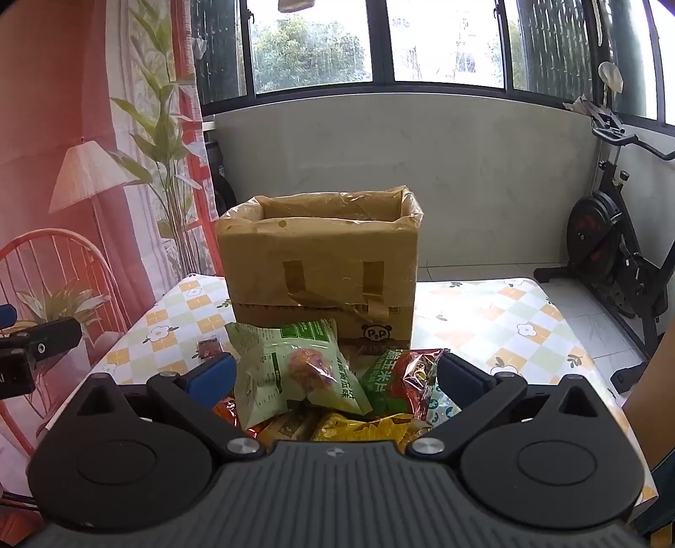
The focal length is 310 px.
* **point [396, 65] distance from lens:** 137.4 cm
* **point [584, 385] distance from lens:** 6.4 cm
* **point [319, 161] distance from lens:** 151.7 cm
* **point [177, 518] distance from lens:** 3.3 cm
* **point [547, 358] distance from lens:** 42.2 cm
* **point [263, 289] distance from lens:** 46.0 cm
